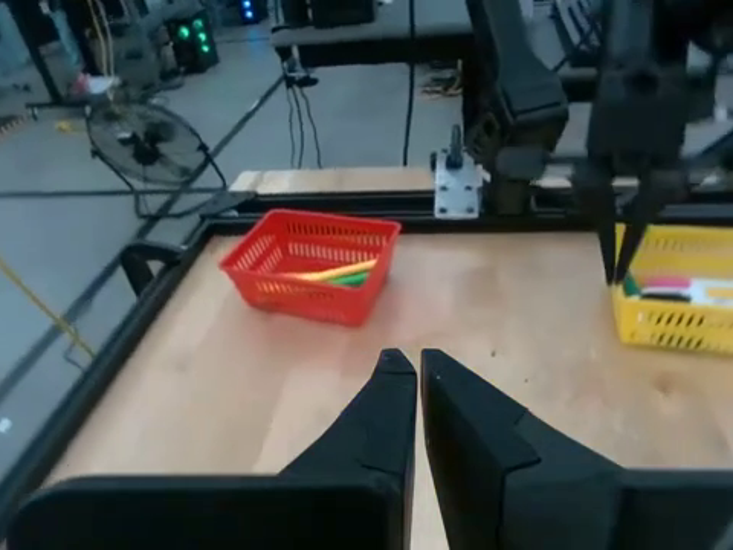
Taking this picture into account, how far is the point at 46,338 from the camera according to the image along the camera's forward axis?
1.777 metres

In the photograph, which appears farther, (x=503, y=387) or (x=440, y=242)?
(x=440, y=242)

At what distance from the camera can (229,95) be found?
12.329 ft

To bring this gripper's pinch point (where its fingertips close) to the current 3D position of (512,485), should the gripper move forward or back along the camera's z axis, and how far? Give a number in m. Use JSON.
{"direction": "back", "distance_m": 0.055}

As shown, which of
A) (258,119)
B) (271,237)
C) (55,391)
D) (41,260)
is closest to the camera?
(271,237)

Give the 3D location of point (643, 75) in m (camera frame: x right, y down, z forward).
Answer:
(0.180, -0.130, 0.321)

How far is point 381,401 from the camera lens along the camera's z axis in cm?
7.8

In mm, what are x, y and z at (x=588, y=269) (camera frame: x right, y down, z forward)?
(225, -5, 501)

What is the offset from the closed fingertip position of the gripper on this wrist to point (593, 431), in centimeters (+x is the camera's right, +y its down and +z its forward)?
(15.5, 9.3, 24.7)

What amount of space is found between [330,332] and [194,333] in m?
0.135

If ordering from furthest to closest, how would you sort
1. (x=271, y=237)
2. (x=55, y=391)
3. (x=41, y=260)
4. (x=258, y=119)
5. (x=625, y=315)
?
(x=258, y=119) → (x=41, y=260) → (x=55, y=391) → (x=271, y=237) → (x=625, y=315)

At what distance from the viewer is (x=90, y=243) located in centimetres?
228.5

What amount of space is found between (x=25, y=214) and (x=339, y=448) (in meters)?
3.141

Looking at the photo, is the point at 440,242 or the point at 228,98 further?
the point at 228,98

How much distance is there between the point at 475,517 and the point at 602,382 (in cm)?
36.8

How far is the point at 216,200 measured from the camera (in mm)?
652

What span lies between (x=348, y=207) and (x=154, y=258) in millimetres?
236

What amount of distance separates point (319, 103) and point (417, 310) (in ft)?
10.357

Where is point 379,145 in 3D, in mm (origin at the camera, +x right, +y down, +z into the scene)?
(70, -706, 2714)

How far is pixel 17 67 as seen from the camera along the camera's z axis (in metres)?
4.239

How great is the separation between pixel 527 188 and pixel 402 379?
0.510m

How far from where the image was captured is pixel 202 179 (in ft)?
8.537

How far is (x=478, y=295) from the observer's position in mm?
487

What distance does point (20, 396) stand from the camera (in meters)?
1.592

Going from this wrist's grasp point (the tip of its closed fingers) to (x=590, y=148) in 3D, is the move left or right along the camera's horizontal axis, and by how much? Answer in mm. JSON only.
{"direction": "right", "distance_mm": 146}

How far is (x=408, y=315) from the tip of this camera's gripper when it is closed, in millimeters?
365

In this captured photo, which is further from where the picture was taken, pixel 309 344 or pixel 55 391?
pixel 55 391
